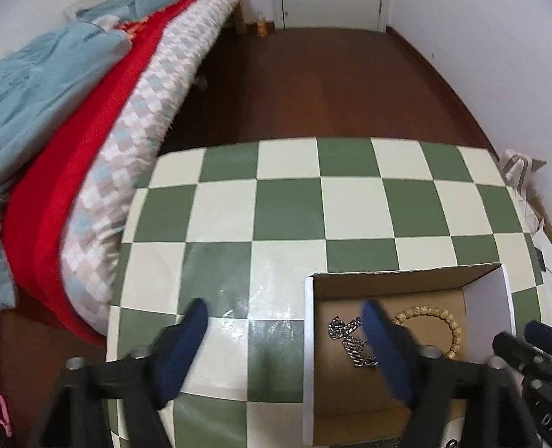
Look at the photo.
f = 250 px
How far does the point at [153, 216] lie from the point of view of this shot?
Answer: 28.9 centimeters
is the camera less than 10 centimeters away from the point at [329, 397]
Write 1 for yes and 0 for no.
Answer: 0
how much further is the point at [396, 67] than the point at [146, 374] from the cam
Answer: 116.4 centimeters
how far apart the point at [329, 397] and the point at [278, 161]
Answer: 27.0 centimeters
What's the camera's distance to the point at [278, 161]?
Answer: 30.9 centimeters
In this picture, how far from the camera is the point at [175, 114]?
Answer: 48.0 centimeters
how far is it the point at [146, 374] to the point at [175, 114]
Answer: 53.8 centimeters
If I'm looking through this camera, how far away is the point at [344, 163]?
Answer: 29.9 centimeters
